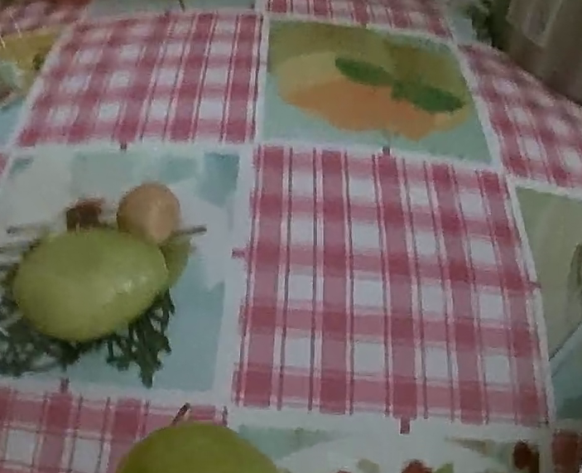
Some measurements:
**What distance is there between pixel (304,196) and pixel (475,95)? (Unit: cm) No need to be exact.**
around 13 cm

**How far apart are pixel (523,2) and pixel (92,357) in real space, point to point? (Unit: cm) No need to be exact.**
around 32 cm

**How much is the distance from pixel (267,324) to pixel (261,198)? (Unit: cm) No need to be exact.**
around 6 cm

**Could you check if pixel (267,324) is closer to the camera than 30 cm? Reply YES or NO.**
YES

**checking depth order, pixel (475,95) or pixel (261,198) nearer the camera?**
pixel (261,198)

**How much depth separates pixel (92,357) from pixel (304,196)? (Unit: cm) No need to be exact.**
around 5 cm

